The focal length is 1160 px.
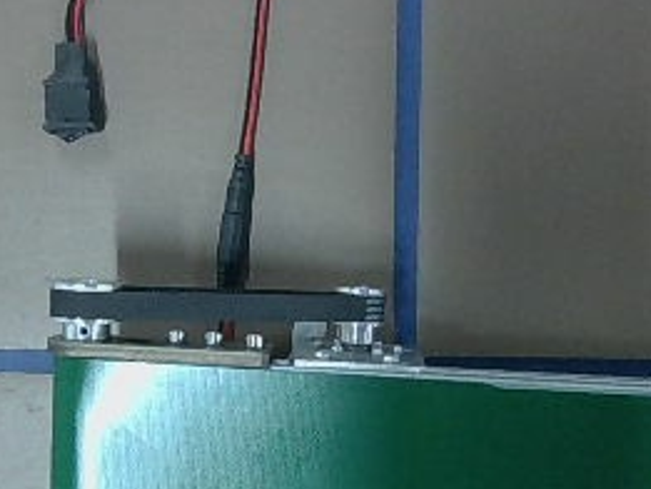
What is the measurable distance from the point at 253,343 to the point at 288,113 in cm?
10.8

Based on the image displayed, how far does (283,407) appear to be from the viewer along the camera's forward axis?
409 mm

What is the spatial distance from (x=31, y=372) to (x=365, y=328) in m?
0.15

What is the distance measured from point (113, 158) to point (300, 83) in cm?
8.3

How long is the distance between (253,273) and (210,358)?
0.08m

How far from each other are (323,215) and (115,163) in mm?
88

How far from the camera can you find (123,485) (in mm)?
412

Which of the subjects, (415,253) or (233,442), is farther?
(415,253)

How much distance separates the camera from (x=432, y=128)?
1.558ft

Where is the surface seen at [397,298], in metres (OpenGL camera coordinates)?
(0.030, -0.022, -0.477)

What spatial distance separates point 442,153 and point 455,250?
0.04 m

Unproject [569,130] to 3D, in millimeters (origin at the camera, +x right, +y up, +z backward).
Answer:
(98, 45, -474)

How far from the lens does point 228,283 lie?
474 millimetres

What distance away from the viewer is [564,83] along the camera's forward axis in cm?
47.3

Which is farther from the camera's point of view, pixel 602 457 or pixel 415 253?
pixel 415 253

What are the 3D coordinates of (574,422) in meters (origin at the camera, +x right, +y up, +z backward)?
(0.087, -0.063, -0.406)

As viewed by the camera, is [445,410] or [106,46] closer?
[445,410]

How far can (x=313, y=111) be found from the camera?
0.48 m

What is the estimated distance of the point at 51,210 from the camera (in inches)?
18.90

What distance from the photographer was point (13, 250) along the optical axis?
18.94 inches

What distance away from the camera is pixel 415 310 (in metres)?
0.48
